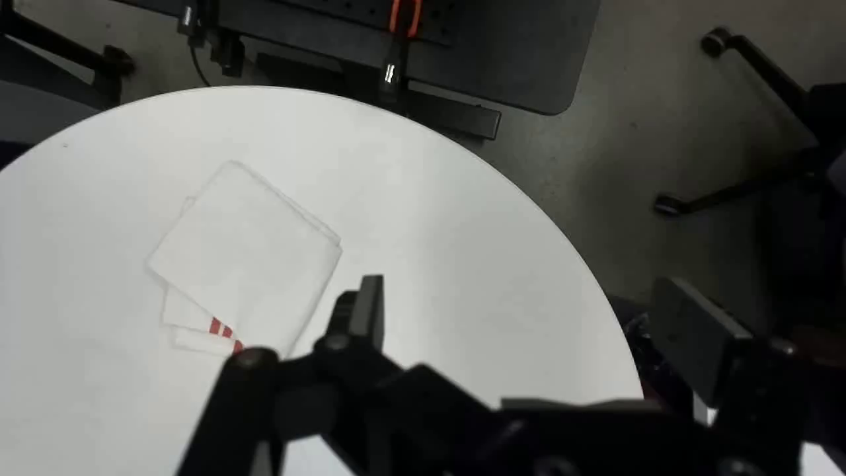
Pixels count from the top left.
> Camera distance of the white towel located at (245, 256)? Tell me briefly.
I'd say 53.8 cm.
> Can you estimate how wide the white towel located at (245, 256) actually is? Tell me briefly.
18.0 cm wide.
